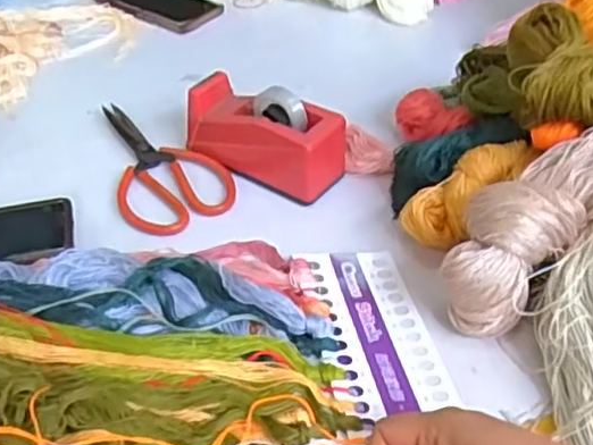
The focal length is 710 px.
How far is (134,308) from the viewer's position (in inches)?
19.36

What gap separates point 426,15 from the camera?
0.896 m

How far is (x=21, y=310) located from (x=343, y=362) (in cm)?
22.4

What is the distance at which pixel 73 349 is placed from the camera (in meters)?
0.463

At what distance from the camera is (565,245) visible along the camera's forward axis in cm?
49.4

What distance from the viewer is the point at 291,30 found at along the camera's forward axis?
34.85 inches

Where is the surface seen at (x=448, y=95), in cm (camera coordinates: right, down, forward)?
(14.9, -12.4, 70.1)

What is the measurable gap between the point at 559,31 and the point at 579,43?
0.073ft

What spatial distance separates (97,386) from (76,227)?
0.685ft

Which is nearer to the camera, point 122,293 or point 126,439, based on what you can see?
point 126,439

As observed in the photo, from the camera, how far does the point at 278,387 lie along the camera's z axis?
467 millimetres

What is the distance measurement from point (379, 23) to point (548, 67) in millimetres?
415

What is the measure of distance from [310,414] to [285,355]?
0.158 ft

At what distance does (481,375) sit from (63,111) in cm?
50.3

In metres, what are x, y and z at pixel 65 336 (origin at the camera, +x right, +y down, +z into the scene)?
(-0.154, 0.076, 0.470)

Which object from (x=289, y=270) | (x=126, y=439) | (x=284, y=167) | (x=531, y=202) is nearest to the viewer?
(x=126, y=439)

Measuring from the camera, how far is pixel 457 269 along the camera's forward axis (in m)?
0.480

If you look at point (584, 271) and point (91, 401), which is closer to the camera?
point (91, 401)

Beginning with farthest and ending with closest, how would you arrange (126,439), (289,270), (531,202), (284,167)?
1. (284,167)
2. (289,270)
3. (531,202)
4. (126,439)

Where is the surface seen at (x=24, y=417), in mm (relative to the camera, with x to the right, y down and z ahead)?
(-162, 116, 417)

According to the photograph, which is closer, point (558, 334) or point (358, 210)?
point (558, 334)

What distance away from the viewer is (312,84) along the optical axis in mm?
790

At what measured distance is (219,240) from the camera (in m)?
0.596
